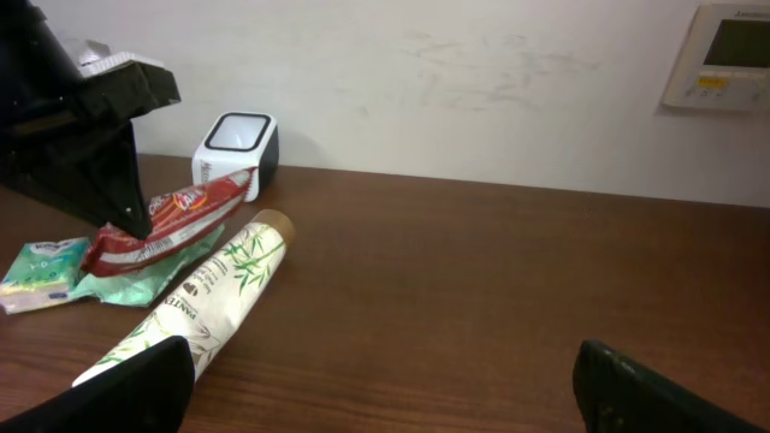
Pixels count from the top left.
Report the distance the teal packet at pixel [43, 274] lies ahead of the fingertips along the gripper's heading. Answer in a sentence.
Moving straight along its axis, the tool tip reaches the level of the teal packet at pixel [43, 274] after 204mm.

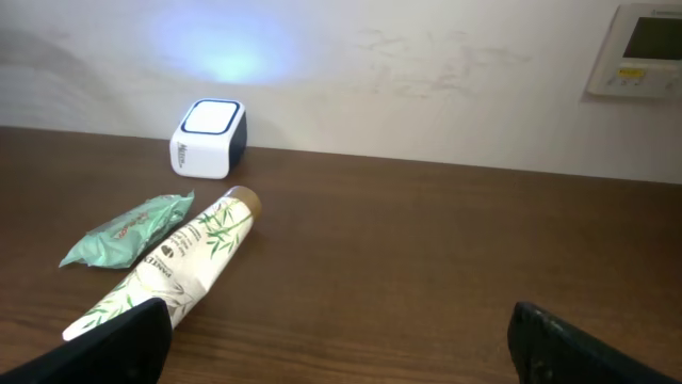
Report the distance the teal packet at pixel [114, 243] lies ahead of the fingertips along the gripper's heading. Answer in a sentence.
Moving straight along its axis, the tool tip reaches the level of the teal packet at pixel [114, 243] after 202mm.

